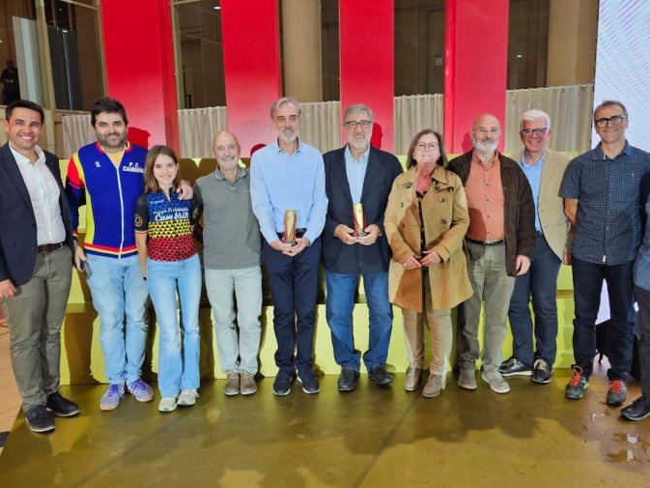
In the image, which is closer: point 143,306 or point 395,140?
point 143,306

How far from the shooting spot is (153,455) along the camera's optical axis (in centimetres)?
265

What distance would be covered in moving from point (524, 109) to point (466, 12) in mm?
4818

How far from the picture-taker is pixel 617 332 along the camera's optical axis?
2.95 m

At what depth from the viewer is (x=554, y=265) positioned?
10.1 feet

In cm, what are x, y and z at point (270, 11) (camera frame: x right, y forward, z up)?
(-41, 377, 180)

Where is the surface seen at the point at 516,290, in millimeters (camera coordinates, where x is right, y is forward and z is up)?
(1278, 3177, -309)

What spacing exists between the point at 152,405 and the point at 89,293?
117cm

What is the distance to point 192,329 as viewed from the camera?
3130mm

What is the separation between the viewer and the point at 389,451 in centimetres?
255

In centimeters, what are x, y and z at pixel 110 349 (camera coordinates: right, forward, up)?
(-137, 318, -67)

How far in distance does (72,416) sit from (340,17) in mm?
3342

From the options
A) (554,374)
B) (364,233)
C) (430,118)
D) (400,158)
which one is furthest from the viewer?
(430,118)

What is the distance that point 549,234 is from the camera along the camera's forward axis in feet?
9.86

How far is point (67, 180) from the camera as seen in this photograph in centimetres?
308

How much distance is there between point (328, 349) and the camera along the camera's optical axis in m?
3.54

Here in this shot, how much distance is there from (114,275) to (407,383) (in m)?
1.99

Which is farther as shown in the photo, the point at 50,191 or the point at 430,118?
the point at 430,118

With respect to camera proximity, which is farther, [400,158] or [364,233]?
[400,158]

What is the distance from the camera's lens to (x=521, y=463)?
240 centimetres

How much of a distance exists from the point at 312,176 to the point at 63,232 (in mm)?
1527

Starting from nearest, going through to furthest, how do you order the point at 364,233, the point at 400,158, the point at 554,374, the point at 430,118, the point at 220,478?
the point at 220,478 < the point at 364,233 < the point at 554,374 < the point at 400,158 < the point at 430,118

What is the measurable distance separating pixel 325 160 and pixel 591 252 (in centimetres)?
171
